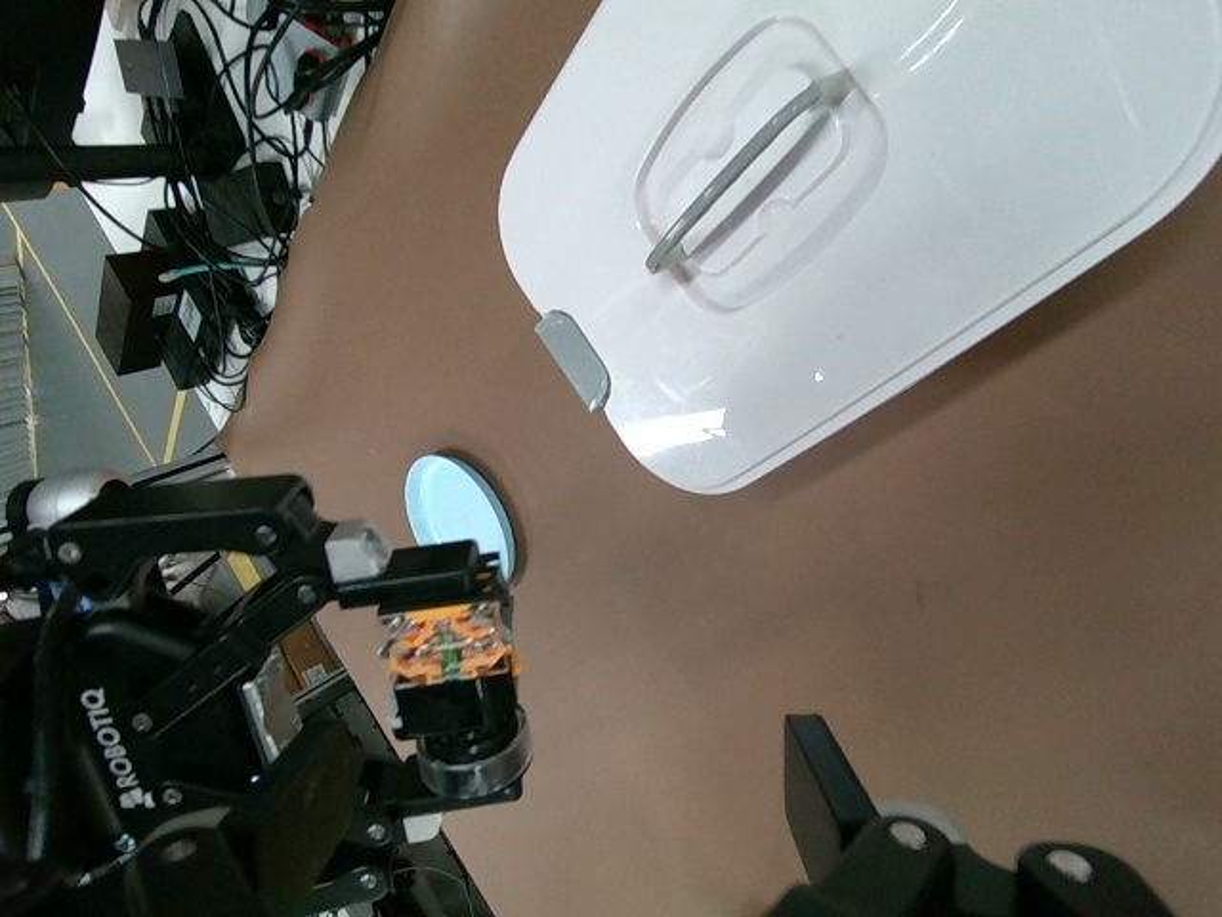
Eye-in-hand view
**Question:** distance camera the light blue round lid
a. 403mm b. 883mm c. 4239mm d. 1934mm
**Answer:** b. 883mm

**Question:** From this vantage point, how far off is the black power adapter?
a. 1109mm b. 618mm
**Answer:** a. 1109mm

